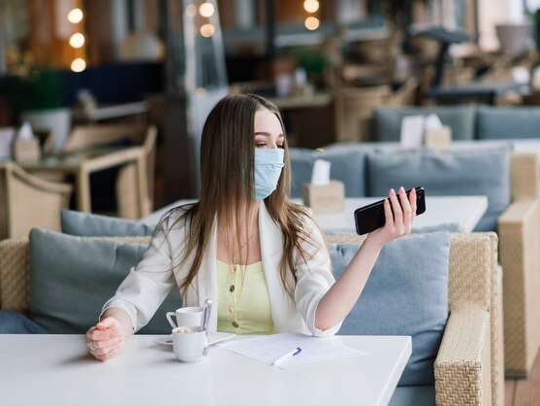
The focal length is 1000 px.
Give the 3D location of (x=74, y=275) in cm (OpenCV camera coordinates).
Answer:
(-55, 20, 281)

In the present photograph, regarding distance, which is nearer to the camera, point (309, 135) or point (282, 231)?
point (282, 231)

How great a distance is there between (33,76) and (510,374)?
6.19m

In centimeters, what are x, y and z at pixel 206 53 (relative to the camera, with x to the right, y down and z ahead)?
(-58, -134, 895)

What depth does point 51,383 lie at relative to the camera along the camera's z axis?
1.82m

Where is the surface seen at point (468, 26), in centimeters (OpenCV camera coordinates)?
(495, -439, 2487)

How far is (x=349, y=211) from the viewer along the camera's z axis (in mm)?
3750

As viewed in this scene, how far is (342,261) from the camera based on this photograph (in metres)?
2.62

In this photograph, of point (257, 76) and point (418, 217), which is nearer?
point (418, 217)

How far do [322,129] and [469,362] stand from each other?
7.90m

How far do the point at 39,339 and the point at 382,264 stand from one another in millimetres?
955

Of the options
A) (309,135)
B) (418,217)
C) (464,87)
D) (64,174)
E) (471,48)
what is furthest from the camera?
(471,48)

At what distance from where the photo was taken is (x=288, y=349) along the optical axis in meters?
1.93

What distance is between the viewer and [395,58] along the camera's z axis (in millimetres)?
13569

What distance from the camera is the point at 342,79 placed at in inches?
514

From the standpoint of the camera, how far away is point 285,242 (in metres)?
2.22

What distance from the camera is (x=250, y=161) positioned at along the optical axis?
2.13m

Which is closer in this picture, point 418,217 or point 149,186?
point 418,217

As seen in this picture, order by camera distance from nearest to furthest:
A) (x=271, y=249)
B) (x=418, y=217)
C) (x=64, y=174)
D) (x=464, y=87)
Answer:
(x=271, y=249)
(x=418, y=217)
(x=64, y=174)
(x=464, y=87)

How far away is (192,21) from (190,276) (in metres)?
5.64

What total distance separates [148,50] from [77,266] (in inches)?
428

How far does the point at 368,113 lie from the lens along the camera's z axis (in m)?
9.37

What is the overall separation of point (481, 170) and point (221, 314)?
228 cm
